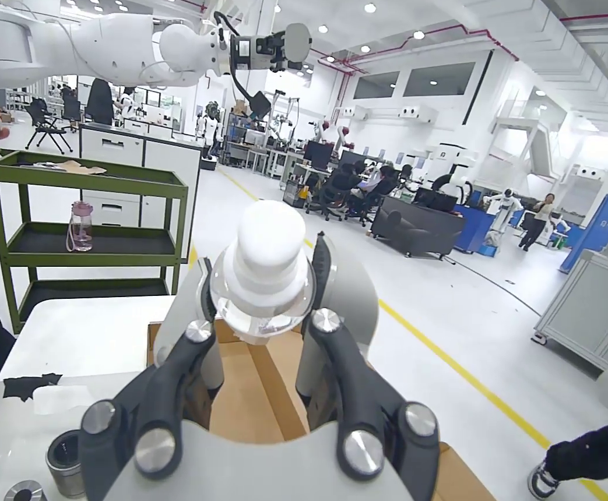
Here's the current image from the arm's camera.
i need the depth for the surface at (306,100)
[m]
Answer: 5.912 m
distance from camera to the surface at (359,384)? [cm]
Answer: 7.3 cm
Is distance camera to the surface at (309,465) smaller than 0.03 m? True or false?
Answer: False
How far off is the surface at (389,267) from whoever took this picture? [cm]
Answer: 282.9 cm
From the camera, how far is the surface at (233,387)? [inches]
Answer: 19.1 in
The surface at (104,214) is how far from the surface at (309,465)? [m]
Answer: 2.025 m
